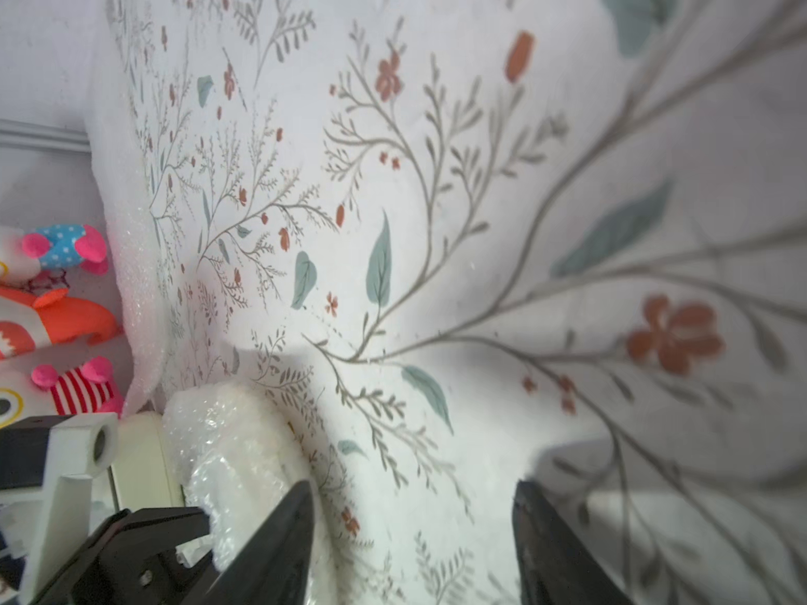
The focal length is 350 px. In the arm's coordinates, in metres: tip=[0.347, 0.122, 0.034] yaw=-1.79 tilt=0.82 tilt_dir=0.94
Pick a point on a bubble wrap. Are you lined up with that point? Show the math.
Bubble wrap: at (235, 457)
Going straight down, the gripper lands at: (472, 462)
Gap right in the picture ~ -0.115 m
Gap up in the picture ~ -0.033 m
Picture right, in the arm's axes = (cos(yaw), sin(yaw)) = (cos(-1.79), sin(-1.79)) = (-0.217, -0.976)
Picture up, in the arm's axes = (-sin(yaw), cos(yaw)) = (0.976, -0.217)
Move = gap right * picture right + gap up * picture up = -0.115 * (-0.217, -0.976) + (-0.033) * (0.976, -0.217) = (-0.007, 0.119) m
Goal = tip + move = (0.347, 0.122) + (-0.007, 0.119) = (0.340, 0.241) m
Length of the move = sqrt((-0.007)**2 + 0.119**2) = 0.119 m
Lined up (within 0.02 m)? 0.119 >= 0.02, so no
